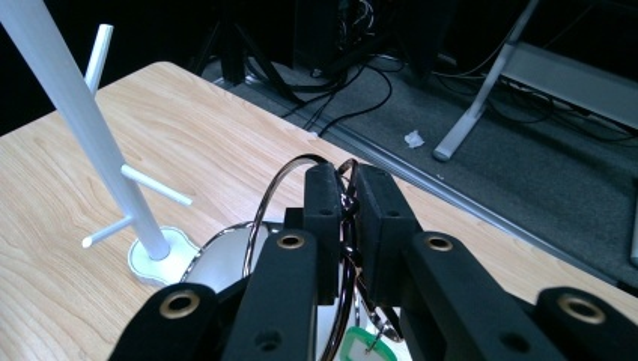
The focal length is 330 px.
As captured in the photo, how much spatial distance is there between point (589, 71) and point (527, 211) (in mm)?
561

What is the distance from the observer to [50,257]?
0.330 m

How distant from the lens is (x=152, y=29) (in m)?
1.233

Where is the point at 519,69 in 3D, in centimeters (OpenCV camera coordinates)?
(82.5, -45.2, 133.0)

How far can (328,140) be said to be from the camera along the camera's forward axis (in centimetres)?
141.6

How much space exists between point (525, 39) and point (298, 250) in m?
1.625

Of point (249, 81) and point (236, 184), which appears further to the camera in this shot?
point (249, 81)

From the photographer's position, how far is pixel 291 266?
65 mm

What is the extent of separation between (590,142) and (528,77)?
50.8cm

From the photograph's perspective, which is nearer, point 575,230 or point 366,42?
point 575,230

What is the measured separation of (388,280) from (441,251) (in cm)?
1.7

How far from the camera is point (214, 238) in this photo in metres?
0.243

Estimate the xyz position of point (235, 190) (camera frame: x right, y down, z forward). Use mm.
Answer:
(-102, 12, 401)

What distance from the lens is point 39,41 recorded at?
6.29 inches

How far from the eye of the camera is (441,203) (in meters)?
0.406

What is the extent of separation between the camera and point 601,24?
50.75 inches

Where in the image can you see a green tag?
[364,351]

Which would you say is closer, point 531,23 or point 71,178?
point 71,178
